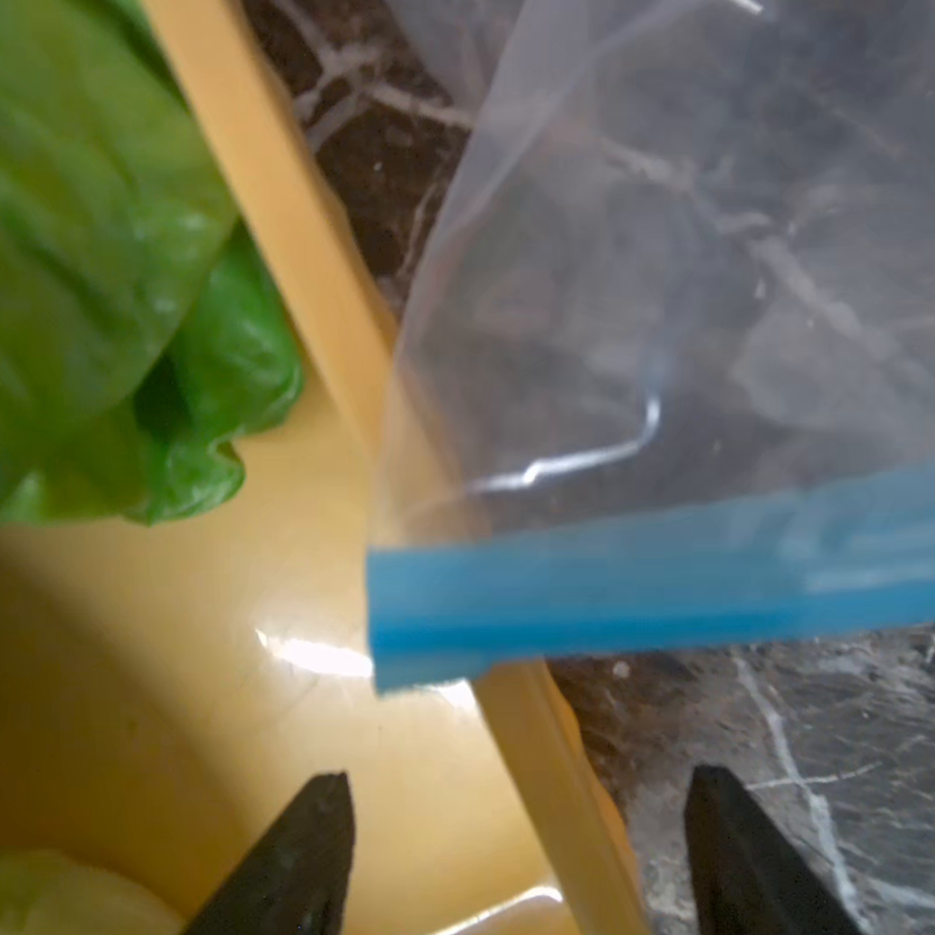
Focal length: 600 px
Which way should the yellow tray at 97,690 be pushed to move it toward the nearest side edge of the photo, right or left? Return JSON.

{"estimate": "left"}

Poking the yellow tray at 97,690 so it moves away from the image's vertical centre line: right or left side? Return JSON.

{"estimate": "right"}

